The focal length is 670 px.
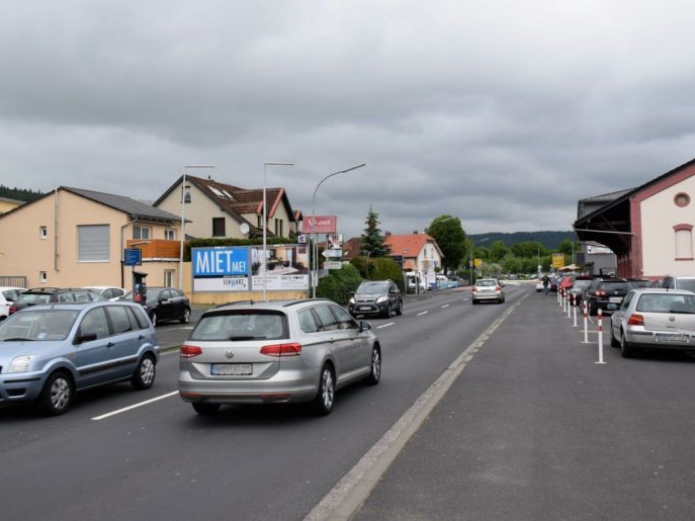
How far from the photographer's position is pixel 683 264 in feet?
140

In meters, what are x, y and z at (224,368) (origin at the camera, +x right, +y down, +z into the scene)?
(-1.47, 1.29, 8.01)

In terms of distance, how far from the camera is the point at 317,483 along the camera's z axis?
5603 mm

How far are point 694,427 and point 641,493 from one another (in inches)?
109

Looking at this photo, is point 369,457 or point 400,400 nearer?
point 369,457

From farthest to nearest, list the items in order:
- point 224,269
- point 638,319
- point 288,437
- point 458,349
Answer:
point 224,269, point 458,349, point 638,319, point 288,437

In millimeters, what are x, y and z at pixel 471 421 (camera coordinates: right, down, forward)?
(1454, 1879, 7852)

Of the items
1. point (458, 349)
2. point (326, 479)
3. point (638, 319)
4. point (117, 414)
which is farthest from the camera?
point (458, 349)

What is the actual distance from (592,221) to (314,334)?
45.1 m

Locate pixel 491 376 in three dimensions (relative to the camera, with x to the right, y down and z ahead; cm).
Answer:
(244, 198, 1142)

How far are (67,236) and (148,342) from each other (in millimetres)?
34687

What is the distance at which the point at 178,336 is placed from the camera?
2156 centimetres

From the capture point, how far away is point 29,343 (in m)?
9.15

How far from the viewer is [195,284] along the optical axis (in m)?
42.6

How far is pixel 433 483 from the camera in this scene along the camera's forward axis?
5485 mm

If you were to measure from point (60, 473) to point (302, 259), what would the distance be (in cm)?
3467

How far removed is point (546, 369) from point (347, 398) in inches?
175

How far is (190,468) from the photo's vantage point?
6144 millimetres

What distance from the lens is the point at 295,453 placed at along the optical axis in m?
6.60

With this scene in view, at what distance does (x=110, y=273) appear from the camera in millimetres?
41452

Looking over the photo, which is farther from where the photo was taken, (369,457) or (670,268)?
(670,268)

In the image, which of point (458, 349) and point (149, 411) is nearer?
point (149, 411)

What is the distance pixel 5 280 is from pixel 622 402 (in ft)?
140
